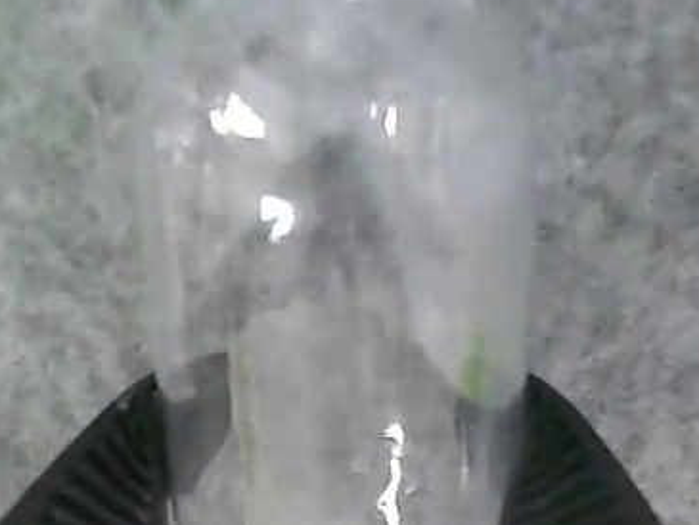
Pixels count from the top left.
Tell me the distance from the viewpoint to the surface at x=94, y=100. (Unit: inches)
About 4.4 in.
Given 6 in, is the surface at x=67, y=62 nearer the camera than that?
Yes.
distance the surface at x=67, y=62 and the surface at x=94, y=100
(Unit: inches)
About 0.2 in.
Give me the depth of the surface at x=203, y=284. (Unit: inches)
About 4.4 in.
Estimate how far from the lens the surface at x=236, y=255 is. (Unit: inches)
About 4.3 in.
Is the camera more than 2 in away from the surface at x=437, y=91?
Yes.
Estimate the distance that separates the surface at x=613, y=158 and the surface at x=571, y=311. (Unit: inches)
About 0.9 in.
